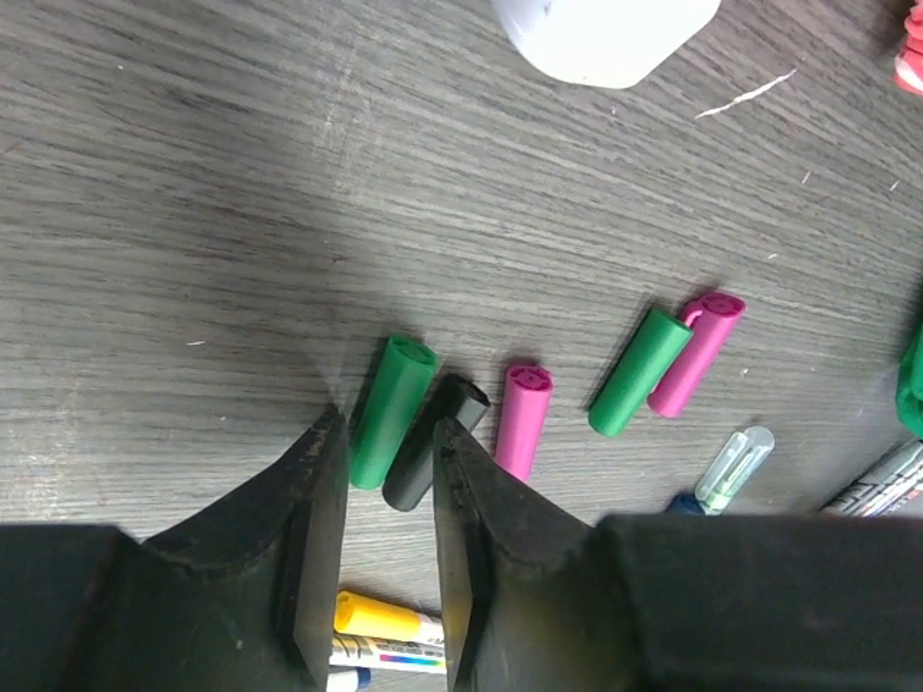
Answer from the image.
Query: distance gripper fingertips→the green cap @ x=662, y=338? Use m.
Result: 0.078 m
Query: How distant is the magenta cap @ x=713, y=313 from the gripper fingertips? Use m.
Result: 0.095 m
Query: Work out how far left or right the yellow-capped pen is from the claw. Use m.
Result: 0.007 m to the left
Query: How far into the scene is the yellow-capped pen, counting from the camera? Use m.
Result: 0.202 m
